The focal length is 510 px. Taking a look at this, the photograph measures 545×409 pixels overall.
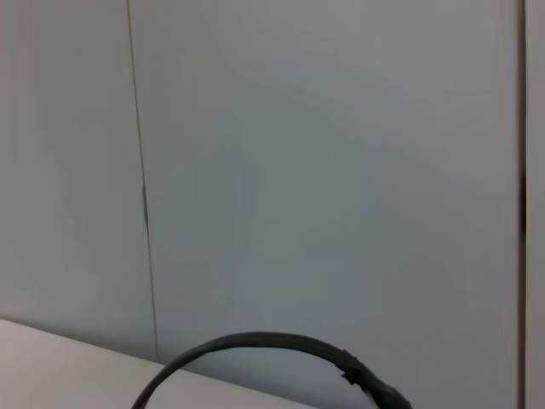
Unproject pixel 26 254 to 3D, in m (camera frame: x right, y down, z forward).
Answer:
(-0.351, 0.068, 0.728)

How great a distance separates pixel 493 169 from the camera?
371mm

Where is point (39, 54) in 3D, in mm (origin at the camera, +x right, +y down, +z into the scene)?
(-298, -189, 652)

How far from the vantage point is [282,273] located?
499 millimetres

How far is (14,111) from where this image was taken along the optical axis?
2.287 ft

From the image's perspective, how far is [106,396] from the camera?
0.510 meters

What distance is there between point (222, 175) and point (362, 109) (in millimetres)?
168

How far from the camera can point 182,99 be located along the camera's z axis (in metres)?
0.539

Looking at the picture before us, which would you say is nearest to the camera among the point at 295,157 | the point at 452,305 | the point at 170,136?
the point at 452,305

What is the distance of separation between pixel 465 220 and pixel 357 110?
0.124 metres

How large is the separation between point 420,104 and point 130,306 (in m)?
0.422

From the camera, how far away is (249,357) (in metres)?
0.535

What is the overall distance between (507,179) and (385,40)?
0.141 m

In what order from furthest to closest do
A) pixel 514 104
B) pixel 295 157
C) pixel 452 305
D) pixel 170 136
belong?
pixel 170 136 > pixel 295 157 > pixel 452 305 > pixel 514 104

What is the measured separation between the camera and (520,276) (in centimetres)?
37.1

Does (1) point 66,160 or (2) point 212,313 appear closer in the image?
(2) point 212,313

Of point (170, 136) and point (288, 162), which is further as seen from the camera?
point (170, 136)

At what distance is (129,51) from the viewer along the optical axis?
0.571 meters

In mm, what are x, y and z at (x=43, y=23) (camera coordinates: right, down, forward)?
(-289, -224, 640)

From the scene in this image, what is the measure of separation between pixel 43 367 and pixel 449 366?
0.438 metres

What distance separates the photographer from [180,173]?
55.7cm

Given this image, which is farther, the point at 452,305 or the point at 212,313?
the point at 212,313

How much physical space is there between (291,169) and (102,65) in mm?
276
